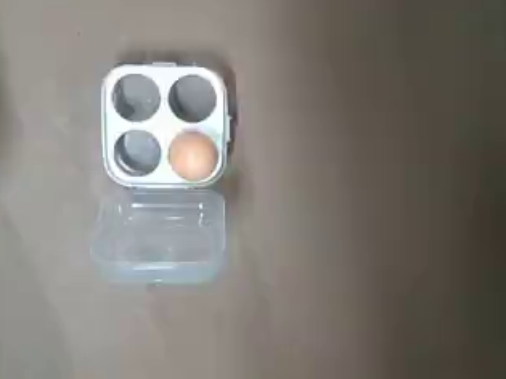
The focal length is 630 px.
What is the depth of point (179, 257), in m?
0.463
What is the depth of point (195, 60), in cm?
54.3
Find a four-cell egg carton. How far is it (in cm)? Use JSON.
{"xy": [161, 230], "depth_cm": 51.1}
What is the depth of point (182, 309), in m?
0.599
